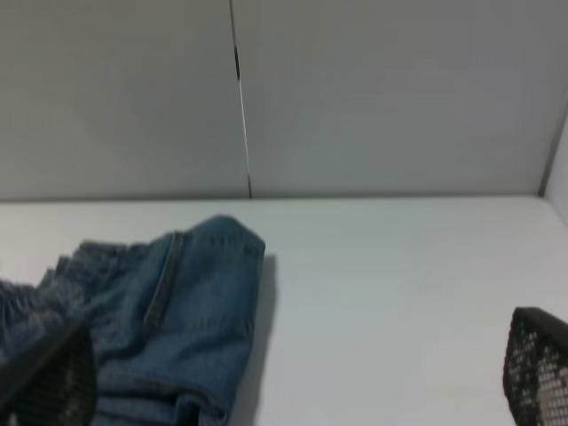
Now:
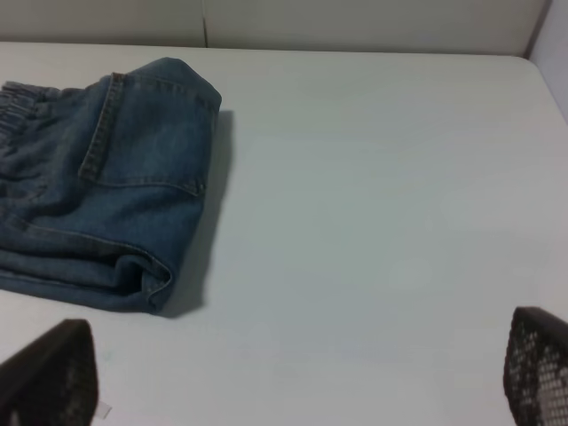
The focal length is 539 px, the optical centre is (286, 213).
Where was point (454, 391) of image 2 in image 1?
out of view
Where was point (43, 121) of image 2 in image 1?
[113, 273]
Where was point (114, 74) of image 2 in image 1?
[175, 233]
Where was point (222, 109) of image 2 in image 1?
[266, 254]
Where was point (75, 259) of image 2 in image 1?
[140, 399]
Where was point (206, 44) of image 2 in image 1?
[250, 196]
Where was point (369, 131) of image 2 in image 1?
[399, 269]
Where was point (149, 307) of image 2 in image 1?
out of view
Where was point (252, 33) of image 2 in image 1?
[290, 185]
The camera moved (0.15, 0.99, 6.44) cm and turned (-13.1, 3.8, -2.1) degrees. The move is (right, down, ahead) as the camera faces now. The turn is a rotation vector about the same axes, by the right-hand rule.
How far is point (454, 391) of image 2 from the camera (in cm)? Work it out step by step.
In image 1: out of view, so can't triangulate
Estimated depth ≈ 38.7 cm
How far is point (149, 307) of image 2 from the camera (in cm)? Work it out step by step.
In image 1: out of view, so can't triangulate
Estimated depth ≈ 41.2 cm
